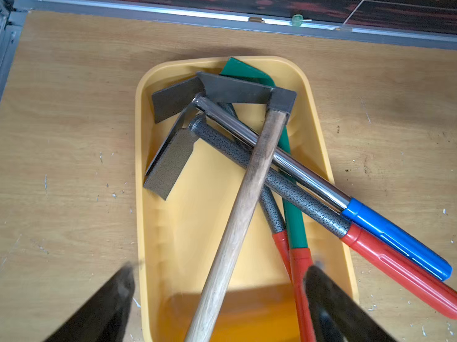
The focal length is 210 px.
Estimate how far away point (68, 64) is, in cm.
36.1
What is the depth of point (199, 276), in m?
0.294
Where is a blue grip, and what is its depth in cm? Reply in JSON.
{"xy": [359, 213], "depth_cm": 23.4}
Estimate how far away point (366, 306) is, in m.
0.306
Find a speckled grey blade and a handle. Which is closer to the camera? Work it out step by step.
Speckled grey blade: at (161, 179), depth ≈ 28.3 cm
Handle: at (414, 279), depth ≈ 21.3 cm
Compare the depths: 21.3 < 28.3
Closer: handle
